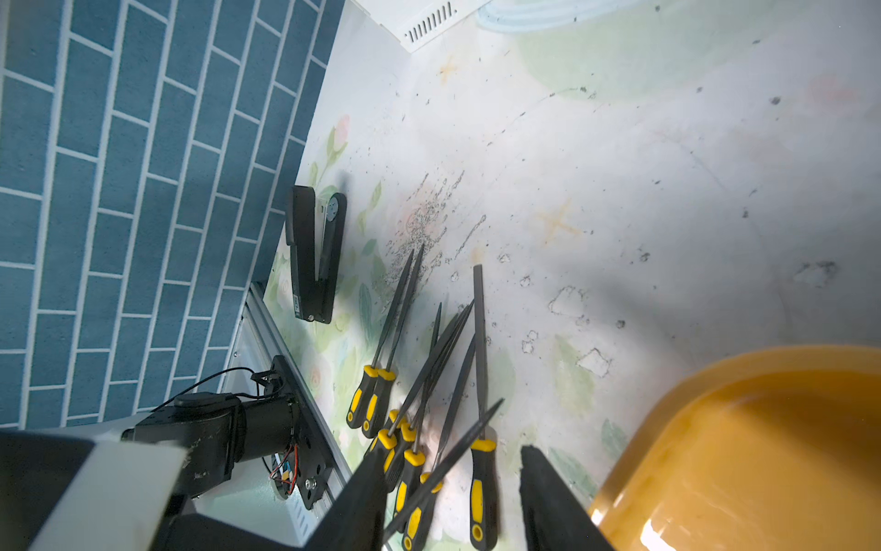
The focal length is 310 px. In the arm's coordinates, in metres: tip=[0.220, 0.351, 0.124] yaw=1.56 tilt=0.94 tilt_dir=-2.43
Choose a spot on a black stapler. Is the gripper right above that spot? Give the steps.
Black stapler: pixel (315, 253)
Spot straight below the gripper: (580, 411)
Gap right in the image ≈ -0.281 m
Gap up in the image ≈ 0.134 m
Image right, in the arm's axes = (cos(yaw), sin(yaw)) = (cos(1.56), sin(1.56)) = (0.011, 1.000)
Image up, in the arm's axes = (-sin(yaw), cos(yaw)) = (-1.000, 0.011)
Move = gap right × image right + gap up × image up = -0.281 × (0.011, 1.000) + 0.134 × (-1.000, 0.011) = (-0.137, -0.280) m
New position = tip + move = (0.220, 0.351) + (-0.137, -0.280) = (0.083, 0.071) m
Length of the move = √((-0.137)² + (-0.280)²) = 0.312 m
Lined up (within 0.02 m)? 0.312 ≥ 0.02, so no
